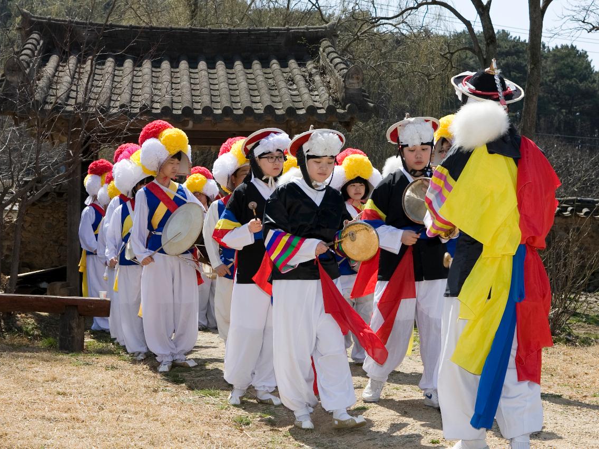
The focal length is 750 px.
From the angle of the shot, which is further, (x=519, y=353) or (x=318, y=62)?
(x=318, y=62)

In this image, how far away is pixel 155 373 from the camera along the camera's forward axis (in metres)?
6.50

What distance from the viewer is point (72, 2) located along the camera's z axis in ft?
53.6

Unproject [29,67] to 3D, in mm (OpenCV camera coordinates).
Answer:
(-3351, -1951, 9282)

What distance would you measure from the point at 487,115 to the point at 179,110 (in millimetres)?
5772

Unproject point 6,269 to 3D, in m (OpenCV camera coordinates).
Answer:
(-4.88, 0.74, 12.41)

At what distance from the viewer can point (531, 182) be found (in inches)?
156

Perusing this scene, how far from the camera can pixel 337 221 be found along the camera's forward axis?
483 cm

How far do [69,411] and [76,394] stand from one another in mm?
468

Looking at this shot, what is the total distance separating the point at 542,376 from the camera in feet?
22.1

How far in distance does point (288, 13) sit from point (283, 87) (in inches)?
270

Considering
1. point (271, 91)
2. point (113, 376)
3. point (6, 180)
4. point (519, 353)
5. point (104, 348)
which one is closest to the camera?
point (519, 353)

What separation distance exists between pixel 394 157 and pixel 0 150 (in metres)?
7.84

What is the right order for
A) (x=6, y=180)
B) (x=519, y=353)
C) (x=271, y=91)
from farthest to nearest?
1. (x=6, y=180)
2. (x=271, y=91)
3. (x=519, y=353)

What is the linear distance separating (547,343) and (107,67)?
26.0 ft

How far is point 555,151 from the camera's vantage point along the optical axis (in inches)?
1088

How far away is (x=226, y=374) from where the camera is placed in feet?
18.2

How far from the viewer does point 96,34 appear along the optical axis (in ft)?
33.8

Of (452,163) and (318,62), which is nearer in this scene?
(452,163)

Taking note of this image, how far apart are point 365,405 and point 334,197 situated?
1.61 metres

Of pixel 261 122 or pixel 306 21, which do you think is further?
pixel 306 21

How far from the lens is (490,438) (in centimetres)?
465

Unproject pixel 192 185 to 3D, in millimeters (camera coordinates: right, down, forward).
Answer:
(-1193, -435, 8364)
